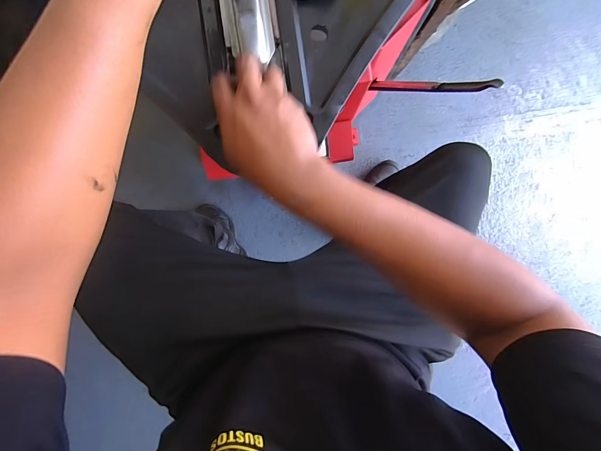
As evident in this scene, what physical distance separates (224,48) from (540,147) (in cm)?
110.6

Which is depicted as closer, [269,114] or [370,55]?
[269,114]

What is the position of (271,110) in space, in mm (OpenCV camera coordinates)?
(-27, -106, 274)

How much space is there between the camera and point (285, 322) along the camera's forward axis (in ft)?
1.349

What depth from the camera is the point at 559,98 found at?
39.47 inches

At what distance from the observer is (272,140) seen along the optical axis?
268 millimetres

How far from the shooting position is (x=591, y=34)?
1.025 metres

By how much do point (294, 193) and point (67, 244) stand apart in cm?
17.0

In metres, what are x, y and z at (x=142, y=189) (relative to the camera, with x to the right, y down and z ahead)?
(-0.535, -0.124, 1.011)

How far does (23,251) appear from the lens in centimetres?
18.3

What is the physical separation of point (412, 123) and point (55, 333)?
3.405 ft

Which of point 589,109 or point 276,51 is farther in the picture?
point 589,109

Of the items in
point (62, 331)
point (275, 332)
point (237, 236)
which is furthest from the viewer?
point (237, 236)

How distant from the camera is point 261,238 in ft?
3.225

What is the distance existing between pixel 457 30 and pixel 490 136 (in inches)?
14.92

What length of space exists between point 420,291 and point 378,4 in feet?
1.092

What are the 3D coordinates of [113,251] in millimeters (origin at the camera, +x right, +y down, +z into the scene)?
(-281, 39, 447)

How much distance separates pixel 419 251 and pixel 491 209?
2.957ft

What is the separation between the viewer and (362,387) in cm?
27.6

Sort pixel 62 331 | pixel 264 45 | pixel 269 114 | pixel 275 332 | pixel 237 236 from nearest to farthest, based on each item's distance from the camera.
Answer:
1. pixel 62 331
2. pixel 269 114
3. pixel 264 45
4. pixel 275 332
5. pixel 237 236

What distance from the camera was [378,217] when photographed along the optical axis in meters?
0.255

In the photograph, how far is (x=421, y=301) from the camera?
26.7 cm

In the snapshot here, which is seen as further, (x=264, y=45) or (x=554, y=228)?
(x=554, y=228)
